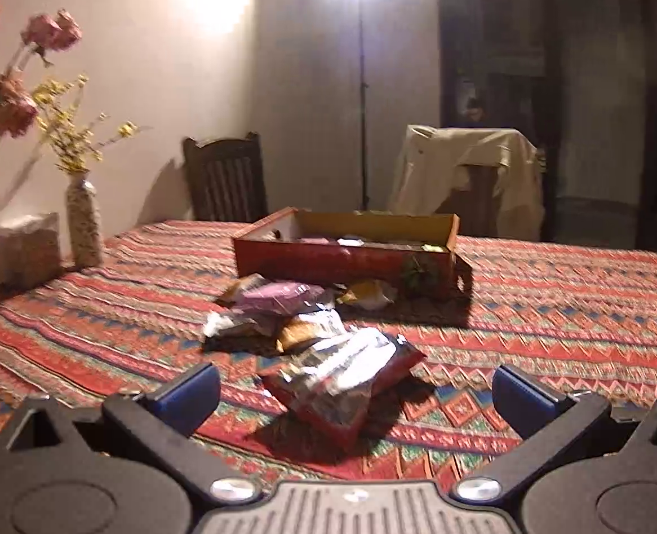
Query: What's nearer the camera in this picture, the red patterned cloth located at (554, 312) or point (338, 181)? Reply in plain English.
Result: I'd say the red patterned cloth located at (554, 312).
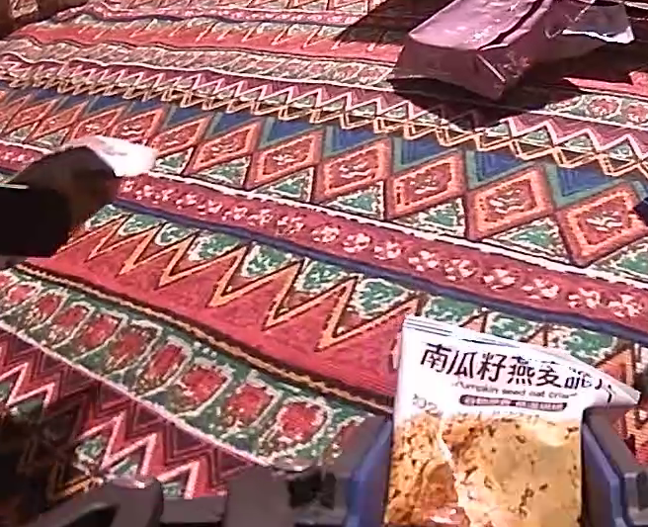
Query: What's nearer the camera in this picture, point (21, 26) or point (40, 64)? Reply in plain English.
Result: I'd say point (40, 64).
